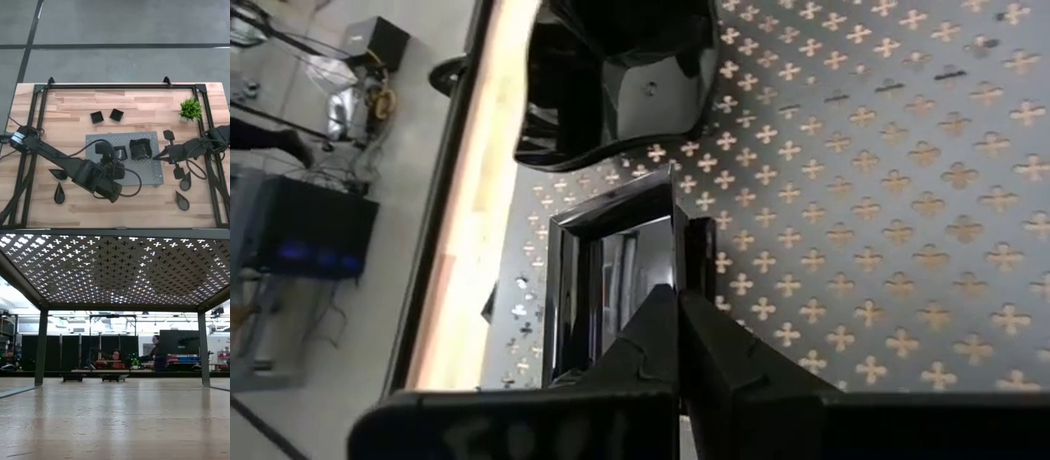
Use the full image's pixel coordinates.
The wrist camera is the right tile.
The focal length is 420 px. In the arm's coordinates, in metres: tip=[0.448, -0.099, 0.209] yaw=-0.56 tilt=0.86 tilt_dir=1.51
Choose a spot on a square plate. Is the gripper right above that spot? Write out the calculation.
Square plate: pixel (613, 276)
Where the gripper would land: (740, 330)
Error right in the image ~ -0.038 m
Error up in the image ~ 0.020 m
Image right, in the arm's axes = (cos(yaw), sin(yaw)) = (cos(-0.56), sin(-0.56)) = (0.847, -0.531)
Image up, in the arm's axes = (-sin(yaw), cos(yaw)) = (0.531, 0.847)
Move = error right * image right + error up * image up = -0.038 * (0.847, -0.531) + 0.020 * (0.531, 0.847) = (-0.022, 0.037) m
Goal = tip + move = (0.448, -0.099) + (-0.022, 0.037) = (0.426, -0.062) m
Distance to move = sqrt((-0.022)**2 + 0.037**2) = 0.043 m
Lined up (within 0.02 m)? 0.043 >= 0.02, so no
